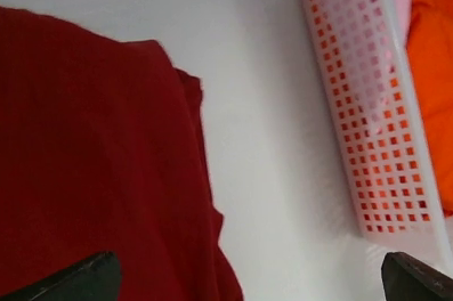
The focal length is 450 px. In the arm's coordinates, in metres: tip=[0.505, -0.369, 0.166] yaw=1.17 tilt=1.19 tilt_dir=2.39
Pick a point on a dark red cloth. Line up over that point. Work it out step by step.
Dark red cloth: at (51, 148)
Going straight down, the gripper lands at: (139, 268)
Error right in the image ≈ -0.044 m
Error up in the image ≈ 0.049 m
Image right, in the arm's axes = (cos(yaw), sin(yaw)) = (cos(1.17), sin(1.17)) = (0.390, 0.921)
Image up, in the arm's axes = (-sin(yaw), cos(yaw)) = (-0.921, 0.390)
Move = error right × image right + error up × image up = -0.044 × (0.390, 0.921) + 0.049 × (-0.921, 0.390) = (-0.062, -0.021) m
New position = tip + move = (0.505, -0.369) + (-0.062, -0.021) = (0.443, -0.390) m
Distance to move = √((-0.062)² + (-0.021)²) = 0.065 m
Lined up before the move (within 0.02 m)? 0.065 ≥ 0.02, so no
